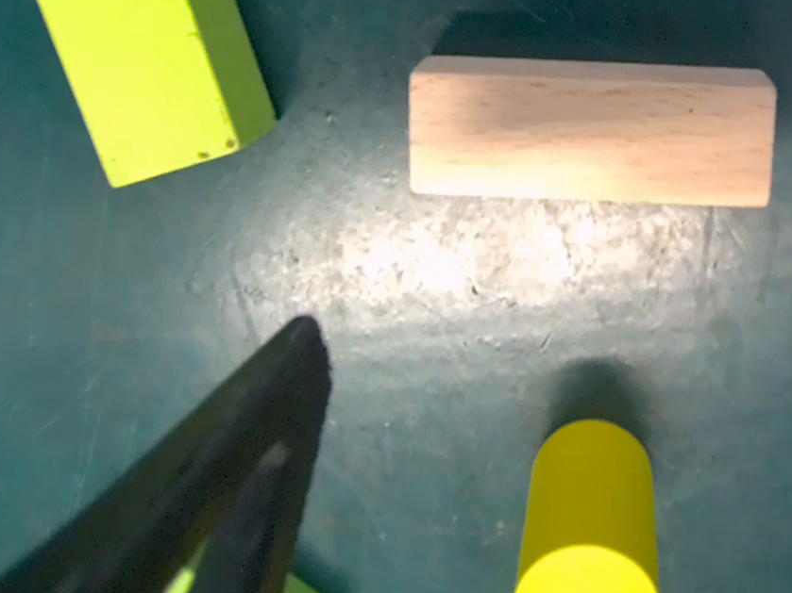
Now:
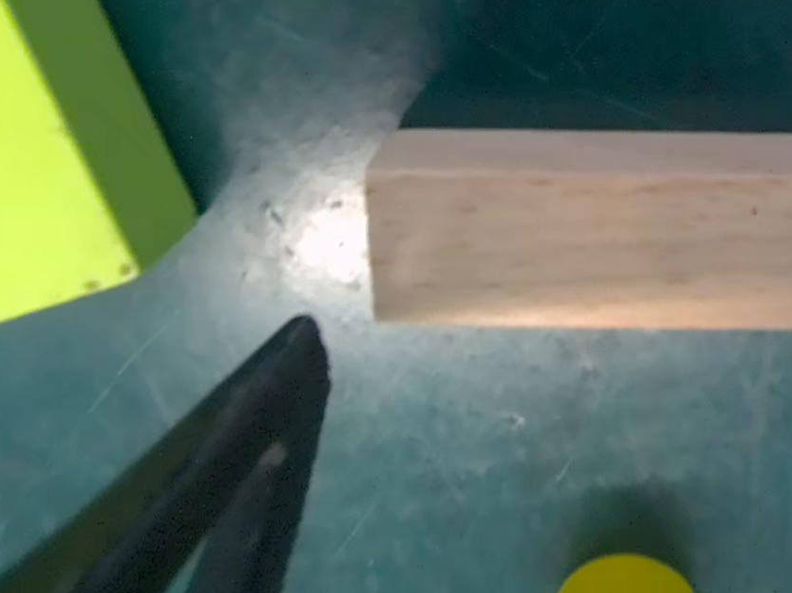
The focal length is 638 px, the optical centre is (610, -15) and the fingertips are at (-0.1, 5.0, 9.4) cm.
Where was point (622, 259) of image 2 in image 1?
[594, 145]
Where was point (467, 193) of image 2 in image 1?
[484, 91]
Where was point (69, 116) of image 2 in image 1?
[201, 25]
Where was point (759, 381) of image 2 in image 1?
[699, 261]
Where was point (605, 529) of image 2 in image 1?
[577, 397]
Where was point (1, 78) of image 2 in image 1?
out of view
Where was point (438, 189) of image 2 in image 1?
[462, 87]
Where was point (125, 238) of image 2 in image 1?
[231, 120]
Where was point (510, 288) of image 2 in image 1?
[512, 167]
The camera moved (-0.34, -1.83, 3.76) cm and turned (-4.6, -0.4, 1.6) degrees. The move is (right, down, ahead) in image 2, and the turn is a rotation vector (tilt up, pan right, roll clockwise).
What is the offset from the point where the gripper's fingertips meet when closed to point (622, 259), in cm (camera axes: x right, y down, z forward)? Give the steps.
Same point in image 1: (594, 145)
Lens distortion: small
Without the rotation = (594, 145) rotated by (4.6, 0.4, -1.6) degrees = (602, 92)
Parallax in y = 92 − 259 = -167 px
Pixels from centre = 92 − (-15) = 107 px
Depth = (focal length × move down − pixels from centre × move ahead) ÷ parallax = (638 × (-1.83) − 107 × 3.76) ÷ (-167) = (-1167.54 − 402.32) ÷ (-167) = -1569.86 ÷ (-167) = 9.4 cm
Right of the camera ≈ 0.2 cm
Down from the camera ≈ 3.8 cm
Offset = (right, down, depth) − fingertips = (0.2, 3.8, 9.4) − (-0.1, 5.0, 9.4) = (0.3, -1.2, 0.0) cm
Between the fingers? maybe
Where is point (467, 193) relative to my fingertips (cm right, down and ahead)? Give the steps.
Same point in image 1: (484, 91)
Lens distortion: small
Without the rotation = (484, 91) rotated by (4.6, 0.4, -1.6) degrees = (492, 42)
Parallax in y = 42 − 193 = -151 px
Pixels from centre = 42 − (-15) = 57 px
Depth = (focal length × move down − pixels from centre × move ahead) ÷ parallax = (638 × (-1.83) − 57 × 3.76) ÷ (-151) = (-1167.54 − 214.32) ÷ (-151) = -1381.86 ÷ (-151) = 9.2 cm
Right of the camera ≈ -2.1 cm
Down from the camera ≈ 2.8 cm
Offset = (right, down, depth) − fingertips = (-2.1, 2.8, 9.2) − (-0.1, 5.0, 9.4) = (-2.0, -2.2, -0.2) cm
Between the fingers? no
